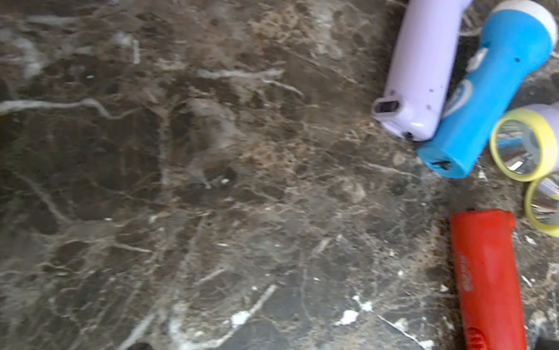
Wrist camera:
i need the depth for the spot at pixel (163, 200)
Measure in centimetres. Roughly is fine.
21
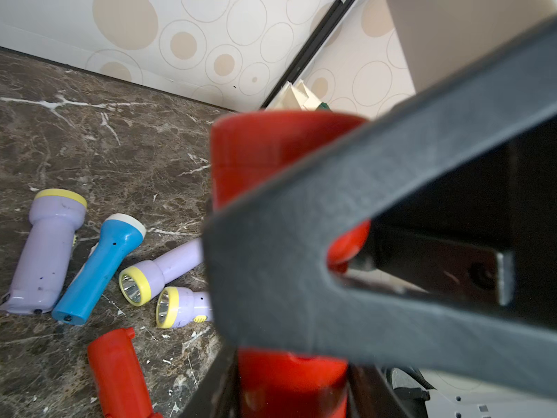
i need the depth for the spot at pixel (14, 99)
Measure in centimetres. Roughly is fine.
34
